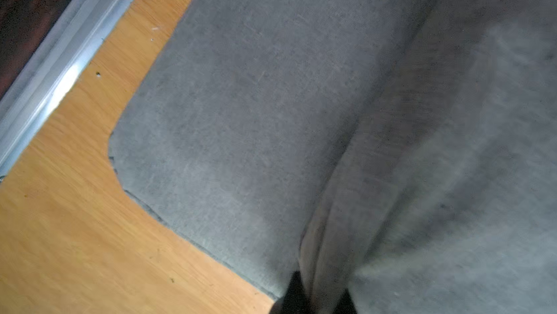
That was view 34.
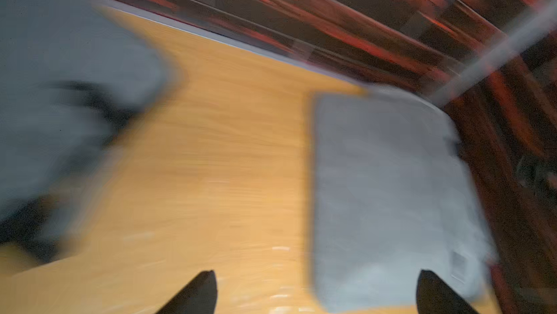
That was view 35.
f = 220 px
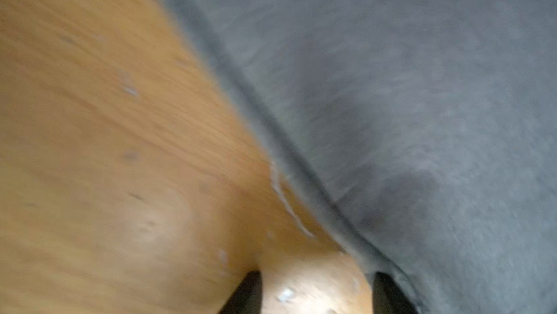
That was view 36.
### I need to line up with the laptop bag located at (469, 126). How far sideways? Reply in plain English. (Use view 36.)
I'd say 6.6 cm right.

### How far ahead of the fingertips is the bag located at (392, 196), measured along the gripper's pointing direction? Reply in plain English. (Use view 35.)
Around 28.9 cm to go.

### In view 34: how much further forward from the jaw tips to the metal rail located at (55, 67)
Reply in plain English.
About 10.7 cm along the axis.

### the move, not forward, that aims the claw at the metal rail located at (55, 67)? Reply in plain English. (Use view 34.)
I'd say 18.1 cm left and 6.6 cm up.

